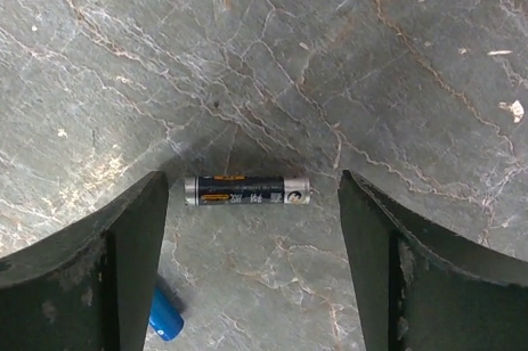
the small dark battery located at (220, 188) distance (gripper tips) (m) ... 0.011
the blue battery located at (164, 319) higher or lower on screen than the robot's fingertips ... lower
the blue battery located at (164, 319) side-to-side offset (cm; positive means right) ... -3.2
